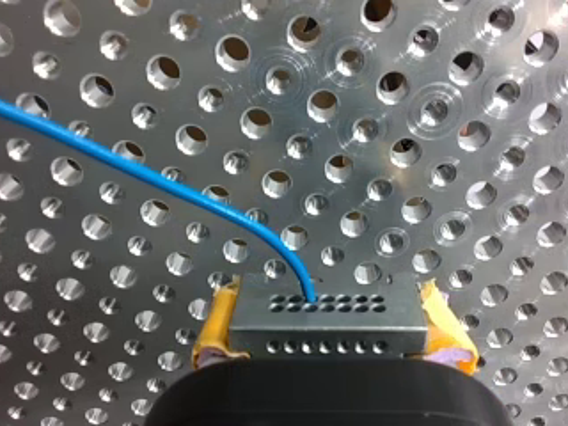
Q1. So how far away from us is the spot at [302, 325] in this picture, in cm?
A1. I'd say 11.1 cm.

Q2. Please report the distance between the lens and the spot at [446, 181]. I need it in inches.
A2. Estimated at 6.4 in.

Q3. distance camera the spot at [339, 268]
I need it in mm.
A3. Roughly 180 mm from the viewpoint.

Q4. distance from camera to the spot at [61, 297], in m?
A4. Maybe 0.191 m.

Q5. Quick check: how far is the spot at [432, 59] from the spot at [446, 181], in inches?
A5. 1.5 in

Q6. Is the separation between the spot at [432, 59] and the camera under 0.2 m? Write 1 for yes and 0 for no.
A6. 1

